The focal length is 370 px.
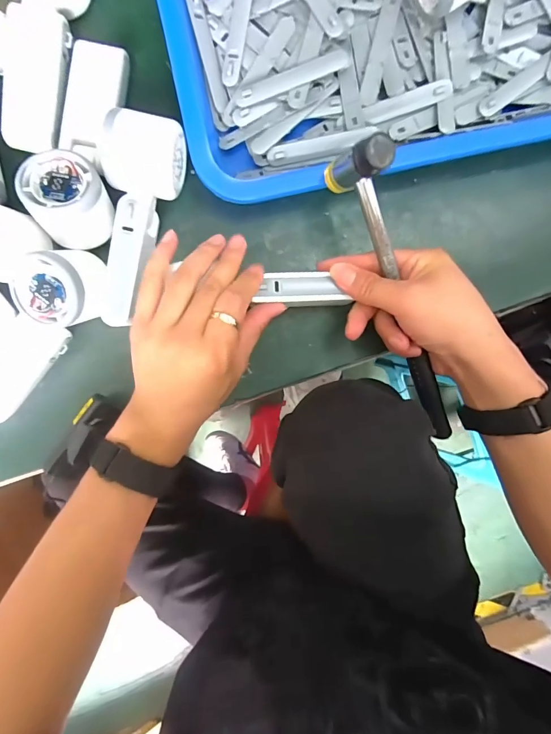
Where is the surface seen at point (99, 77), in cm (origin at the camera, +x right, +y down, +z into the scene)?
(-14.5, -24.0, 30.3)

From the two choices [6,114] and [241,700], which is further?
[6,114]

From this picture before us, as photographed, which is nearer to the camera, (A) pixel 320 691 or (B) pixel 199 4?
(A) pixel 320 691

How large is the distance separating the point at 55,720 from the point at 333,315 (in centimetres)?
36.5

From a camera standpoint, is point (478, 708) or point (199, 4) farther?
point (199, 4)

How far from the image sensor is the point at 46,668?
0.238 m

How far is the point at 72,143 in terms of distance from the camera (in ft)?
0.989

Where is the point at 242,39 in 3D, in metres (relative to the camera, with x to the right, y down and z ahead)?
(-0.028, -0.275, 0.307)

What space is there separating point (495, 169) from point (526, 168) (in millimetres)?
30

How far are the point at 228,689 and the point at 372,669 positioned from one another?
0.352ft

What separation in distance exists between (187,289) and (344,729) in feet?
0.964

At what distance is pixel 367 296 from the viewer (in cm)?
28.0

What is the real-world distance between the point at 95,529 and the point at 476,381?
0.960ft

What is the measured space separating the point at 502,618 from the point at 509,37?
1.499m

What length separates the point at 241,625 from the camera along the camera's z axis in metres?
0.341

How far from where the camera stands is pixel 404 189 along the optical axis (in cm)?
33.8

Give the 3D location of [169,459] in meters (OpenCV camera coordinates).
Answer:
(-0.082, 0.072, 0.287)

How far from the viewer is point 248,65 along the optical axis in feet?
1.018

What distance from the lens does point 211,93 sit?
310 mm

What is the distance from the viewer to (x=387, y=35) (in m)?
0.307

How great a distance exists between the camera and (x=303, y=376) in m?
0.349
